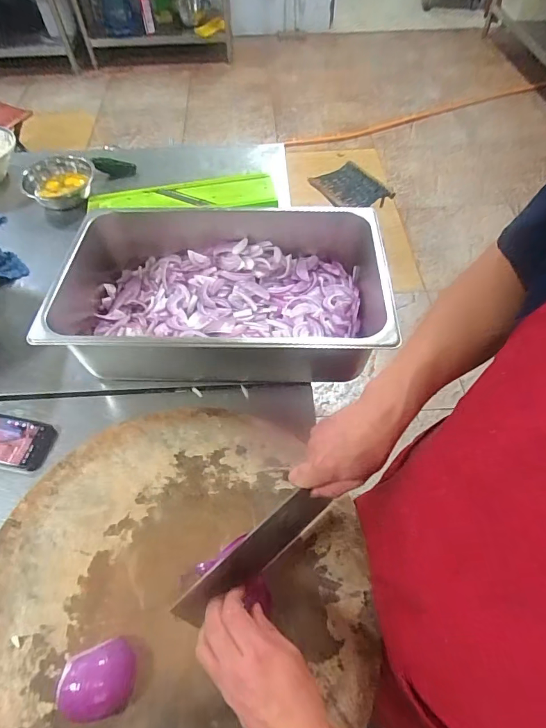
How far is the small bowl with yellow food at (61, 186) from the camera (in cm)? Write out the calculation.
Edge pixels: (21, 181), (92, 181)
True size ≈ 17.6 cm
Size in the image = 92 - 21 = 71 px
Focal length ≈ 410 px
Distance = focal length * true size / size in the image = 410 * 17.6 / 71 = 101.6 cm
